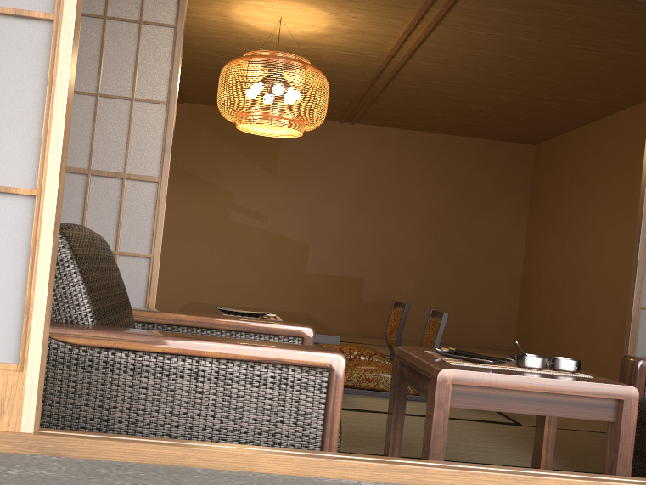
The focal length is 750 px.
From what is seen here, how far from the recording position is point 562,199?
8.25 metres

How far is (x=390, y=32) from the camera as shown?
220 inches

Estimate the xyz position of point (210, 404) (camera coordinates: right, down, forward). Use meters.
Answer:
(-0.26, 0.37, 1.72)

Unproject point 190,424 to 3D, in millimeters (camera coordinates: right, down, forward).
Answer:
(-305, 419, 1712)

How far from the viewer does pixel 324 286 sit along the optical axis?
29.2ft

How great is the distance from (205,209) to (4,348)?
6.09 meters

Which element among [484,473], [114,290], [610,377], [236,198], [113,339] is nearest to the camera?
[484,473]

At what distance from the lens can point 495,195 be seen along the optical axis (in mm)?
9150

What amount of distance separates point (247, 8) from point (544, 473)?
15.2ft

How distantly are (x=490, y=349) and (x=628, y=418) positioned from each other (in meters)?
7.14

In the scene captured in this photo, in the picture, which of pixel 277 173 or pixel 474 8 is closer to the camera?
pixel 474 8

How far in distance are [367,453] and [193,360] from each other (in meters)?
1.49

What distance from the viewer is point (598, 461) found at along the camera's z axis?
335 cm

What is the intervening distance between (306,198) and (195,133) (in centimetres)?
149

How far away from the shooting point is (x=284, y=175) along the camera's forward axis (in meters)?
8.88

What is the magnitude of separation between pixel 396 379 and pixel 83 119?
1.61 m

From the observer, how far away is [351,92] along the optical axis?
7.48 meters

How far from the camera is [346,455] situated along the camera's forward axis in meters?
1.28

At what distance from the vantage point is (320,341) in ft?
14.0

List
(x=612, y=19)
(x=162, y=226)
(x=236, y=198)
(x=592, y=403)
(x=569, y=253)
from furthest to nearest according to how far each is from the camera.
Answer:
(x=236, y=198) > (x=569, y=253) > (x=612, y=19) > (x=162, y=226) > (x=592, y=403)

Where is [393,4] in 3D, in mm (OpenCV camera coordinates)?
(460, -1554, 5015)

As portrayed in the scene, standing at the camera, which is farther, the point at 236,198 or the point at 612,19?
the point at 236,198

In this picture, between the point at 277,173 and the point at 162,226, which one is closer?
the point at 162,226
